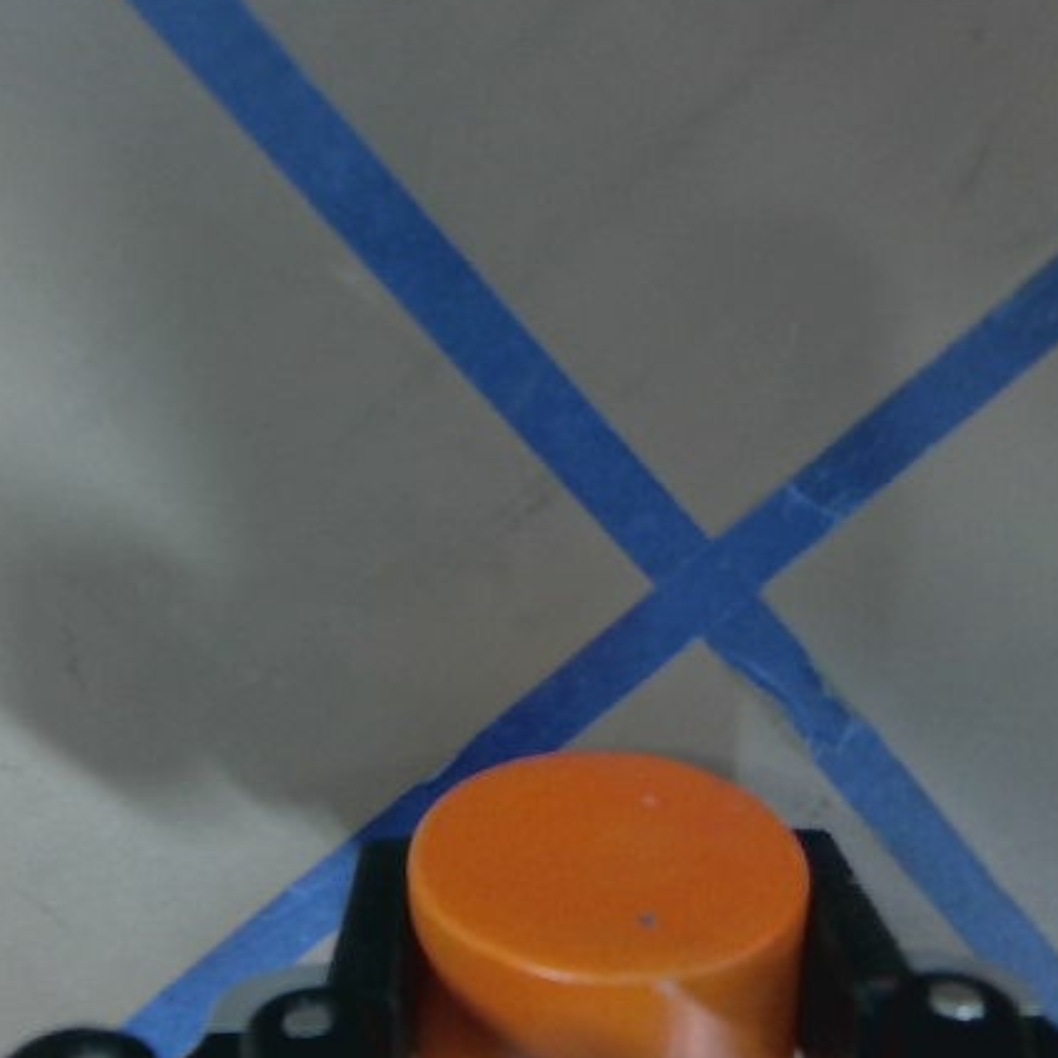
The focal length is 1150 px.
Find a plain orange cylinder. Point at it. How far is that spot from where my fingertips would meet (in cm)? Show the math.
Where the fingertips would meet: at (591, 900), depth ≈ 16.0 cm
Plain orange cylinder: at (608, 899), depth ≈ 13.4 cm
Forward = object depth − fingertip depth = 13.4 − 16.0 = -2.6 cm
Right of the fingertips ≈ 0.0 cm
Down from the fingertips ≈ -1.0 cm
Distance = √(forward² + right² + down²) = √((-2.6)² + 0.0² + (-1.0)²) = 2.8 cm
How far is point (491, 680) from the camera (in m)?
0.171
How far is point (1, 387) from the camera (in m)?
0.155
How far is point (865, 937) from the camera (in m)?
0.127
